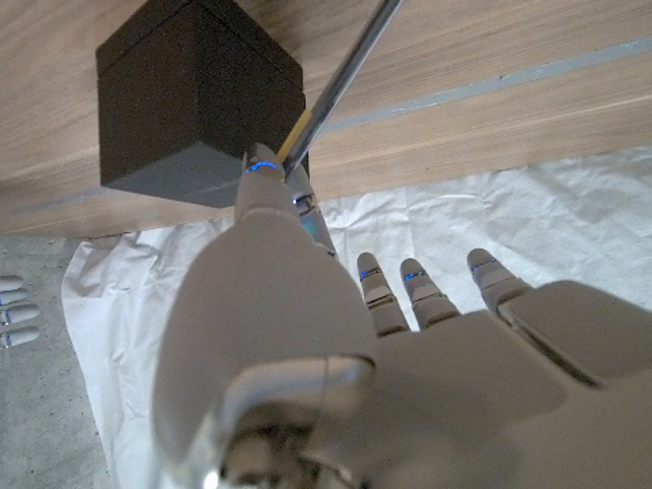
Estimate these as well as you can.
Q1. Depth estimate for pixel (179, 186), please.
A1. roughly 0.177 m

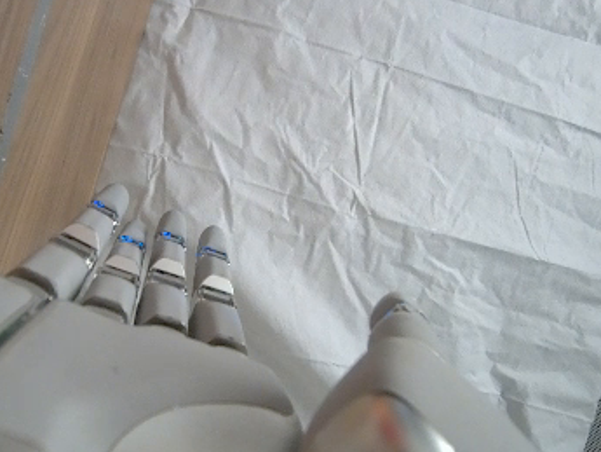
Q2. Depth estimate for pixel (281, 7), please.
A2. roughly 0.556 m

